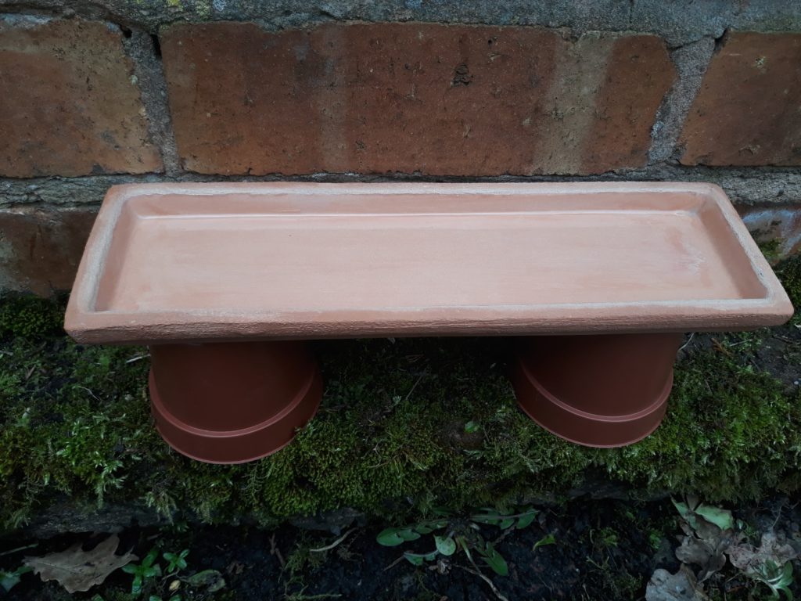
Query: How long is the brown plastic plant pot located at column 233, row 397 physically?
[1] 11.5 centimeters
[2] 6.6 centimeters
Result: 2
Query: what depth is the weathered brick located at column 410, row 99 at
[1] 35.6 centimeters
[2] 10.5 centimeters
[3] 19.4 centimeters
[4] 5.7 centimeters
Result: 1
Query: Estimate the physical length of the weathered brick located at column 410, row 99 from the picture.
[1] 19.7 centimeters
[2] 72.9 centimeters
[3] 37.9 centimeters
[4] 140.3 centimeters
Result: 1
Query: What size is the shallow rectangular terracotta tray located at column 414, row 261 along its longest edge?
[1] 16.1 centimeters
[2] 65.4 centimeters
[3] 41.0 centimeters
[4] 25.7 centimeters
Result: 4
